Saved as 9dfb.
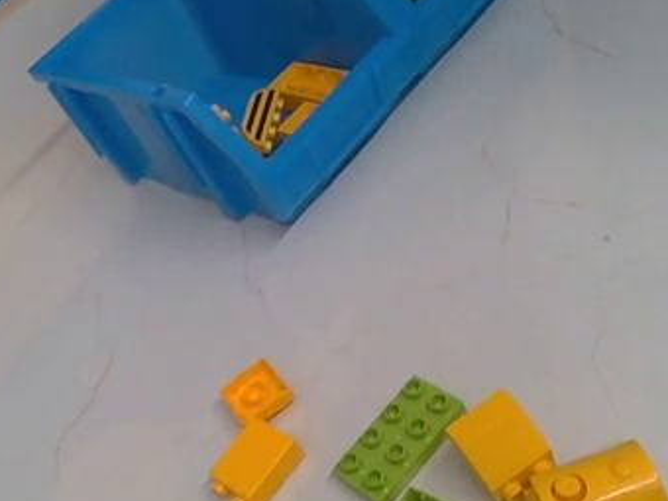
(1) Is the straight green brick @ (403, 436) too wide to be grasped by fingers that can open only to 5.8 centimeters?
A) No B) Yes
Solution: A
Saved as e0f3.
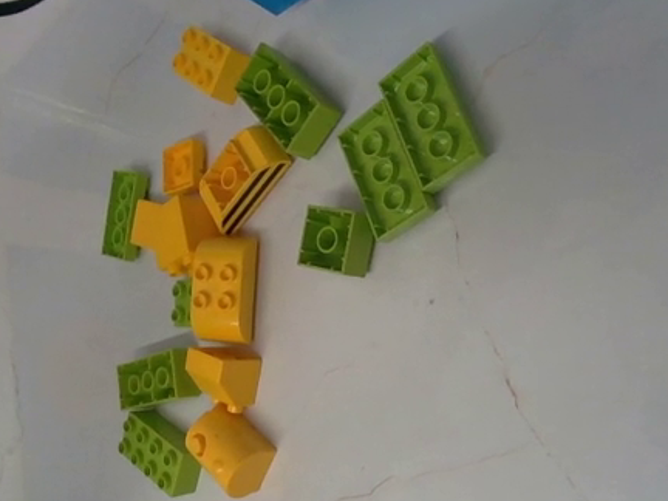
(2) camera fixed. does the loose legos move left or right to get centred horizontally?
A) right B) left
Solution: A
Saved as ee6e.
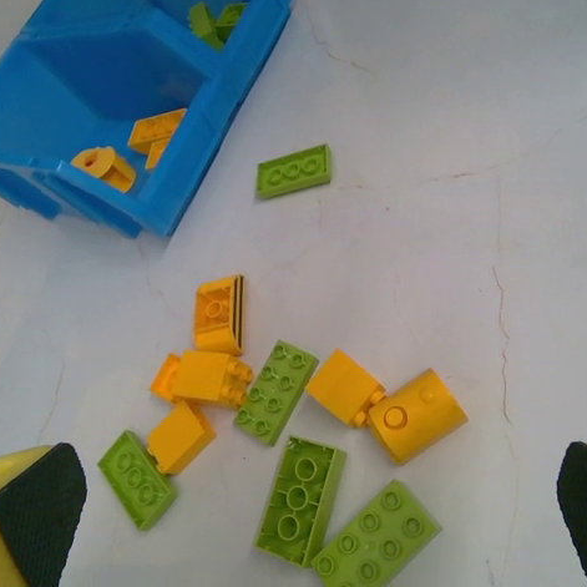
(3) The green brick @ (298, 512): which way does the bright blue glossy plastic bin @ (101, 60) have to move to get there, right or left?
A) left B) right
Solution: B
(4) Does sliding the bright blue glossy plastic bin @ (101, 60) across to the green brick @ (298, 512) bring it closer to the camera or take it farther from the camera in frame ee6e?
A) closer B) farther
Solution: A
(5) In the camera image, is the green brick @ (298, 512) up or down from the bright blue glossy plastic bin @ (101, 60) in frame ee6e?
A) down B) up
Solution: A
